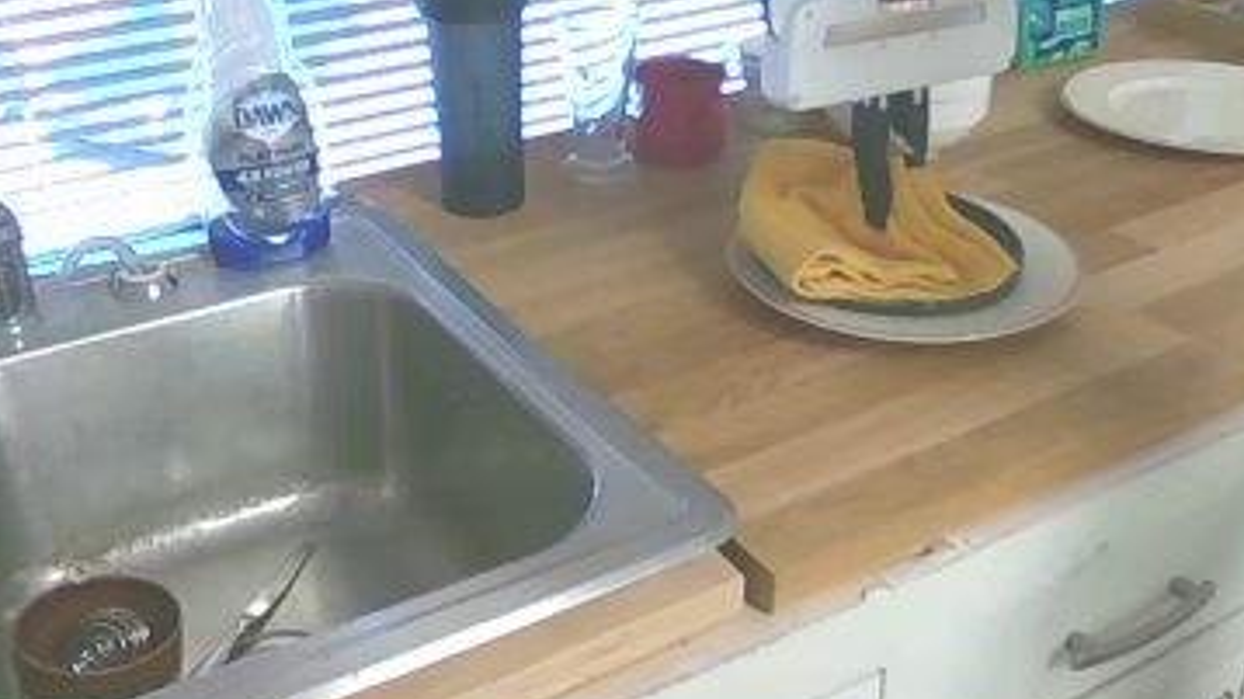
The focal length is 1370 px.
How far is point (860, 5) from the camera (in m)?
0.92
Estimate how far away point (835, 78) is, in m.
0.92
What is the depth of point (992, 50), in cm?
97.5
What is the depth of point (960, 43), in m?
0.96
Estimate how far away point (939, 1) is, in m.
0.95
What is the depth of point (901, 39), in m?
0.94
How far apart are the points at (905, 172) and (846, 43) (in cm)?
11.5
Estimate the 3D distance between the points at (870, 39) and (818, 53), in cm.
4.3
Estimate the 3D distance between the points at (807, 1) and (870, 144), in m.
0.13
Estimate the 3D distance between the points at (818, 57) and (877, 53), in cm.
4.9
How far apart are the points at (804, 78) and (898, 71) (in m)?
0.08
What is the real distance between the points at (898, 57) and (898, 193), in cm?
10.3
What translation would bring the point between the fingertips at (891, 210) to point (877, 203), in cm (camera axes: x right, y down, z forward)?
-1.2, -0.5, -0.6
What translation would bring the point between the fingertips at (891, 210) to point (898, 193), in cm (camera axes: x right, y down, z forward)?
0.3, -1.2, -0.7
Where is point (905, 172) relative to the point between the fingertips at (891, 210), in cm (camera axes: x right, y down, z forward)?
0.6, -2.7, -1.8
